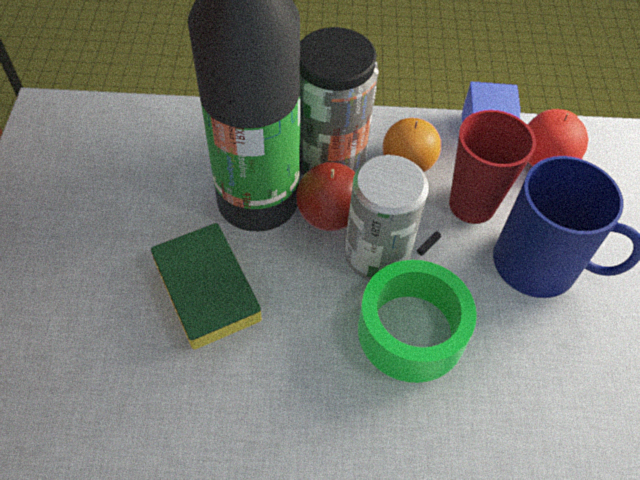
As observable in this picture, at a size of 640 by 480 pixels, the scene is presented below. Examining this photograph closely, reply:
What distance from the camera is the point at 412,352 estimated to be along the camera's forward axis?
1.860ft

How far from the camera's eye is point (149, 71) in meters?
2.14

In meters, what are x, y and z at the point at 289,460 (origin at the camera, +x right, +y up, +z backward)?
(-0.026, -0.187, -0.561)

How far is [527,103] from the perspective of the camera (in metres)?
2.11

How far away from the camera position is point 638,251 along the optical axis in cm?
59.4

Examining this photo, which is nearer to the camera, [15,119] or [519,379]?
[519,379]

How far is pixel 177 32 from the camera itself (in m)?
2.25

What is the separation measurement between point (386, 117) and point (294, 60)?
0.895ft

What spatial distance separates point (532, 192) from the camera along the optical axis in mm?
645

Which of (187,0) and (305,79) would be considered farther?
(187,0)

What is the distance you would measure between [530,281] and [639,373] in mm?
128

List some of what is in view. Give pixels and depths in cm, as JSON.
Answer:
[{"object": "cup", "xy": [483, 177], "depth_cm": 62.8}, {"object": "mug", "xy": [555, 249], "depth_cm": 58.6}]

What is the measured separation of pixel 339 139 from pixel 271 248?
0.428ft

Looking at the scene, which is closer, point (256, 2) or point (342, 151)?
point (256, 2)

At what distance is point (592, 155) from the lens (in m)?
0.76

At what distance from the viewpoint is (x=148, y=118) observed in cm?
77.3

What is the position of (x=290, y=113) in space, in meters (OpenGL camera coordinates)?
(-0.026, 0.109, -0.572)

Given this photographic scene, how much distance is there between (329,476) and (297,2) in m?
2.08
